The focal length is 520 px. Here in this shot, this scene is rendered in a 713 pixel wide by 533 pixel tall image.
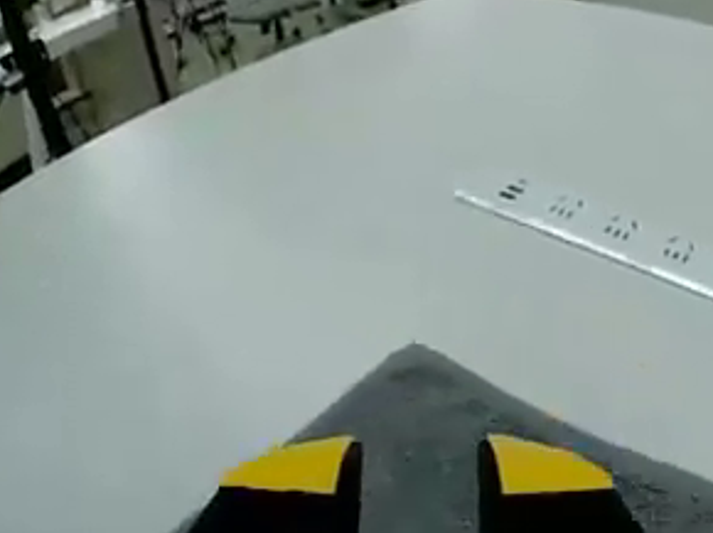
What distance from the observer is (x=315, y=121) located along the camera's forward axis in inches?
20.07

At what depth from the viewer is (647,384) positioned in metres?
0.223

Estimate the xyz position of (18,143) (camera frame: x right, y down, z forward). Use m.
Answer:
(-1.504, -0.489, 1.893)

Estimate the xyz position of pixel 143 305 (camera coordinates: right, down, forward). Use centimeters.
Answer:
(-14.5, 2.9, 33.3)

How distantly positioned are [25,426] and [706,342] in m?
0.395

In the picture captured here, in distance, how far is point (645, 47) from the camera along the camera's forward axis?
21.80 inches

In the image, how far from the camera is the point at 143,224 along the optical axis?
0.413 metres

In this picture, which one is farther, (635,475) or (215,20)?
(215,20)

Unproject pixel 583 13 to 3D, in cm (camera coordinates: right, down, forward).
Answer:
(36.0, -40.0, 70.1)

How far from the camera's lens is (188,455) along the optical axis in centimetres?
24.1

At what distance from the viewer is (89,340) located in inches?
12.41

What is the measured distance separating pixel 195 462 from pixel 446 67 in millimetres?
511

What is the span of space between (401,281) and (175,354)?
0.144 m

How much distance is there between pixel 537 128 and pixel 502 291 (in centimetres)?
20.6

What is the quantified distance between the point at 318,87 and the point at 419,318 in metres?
0.394

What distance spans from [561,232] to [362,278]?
0.435 feet

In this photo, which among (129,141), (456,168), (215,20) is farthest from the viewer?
(215,20)

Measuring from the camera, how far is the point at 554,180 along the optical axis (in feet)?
1.196

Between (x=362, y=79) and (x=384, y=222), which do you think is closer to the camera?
(x=384, y=222)

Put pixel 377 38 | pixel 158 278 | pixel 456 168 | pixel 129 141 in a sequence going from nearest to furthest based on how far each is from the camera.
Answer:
pixel 158 278 → pixel 456 168 → pixel 129 141 → pixel 377 38

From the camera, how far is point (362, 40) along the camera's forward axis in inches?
28.04

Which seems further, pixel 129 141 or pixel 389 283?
pixel 129 141

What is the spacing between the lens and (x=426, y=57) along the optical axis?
616mm
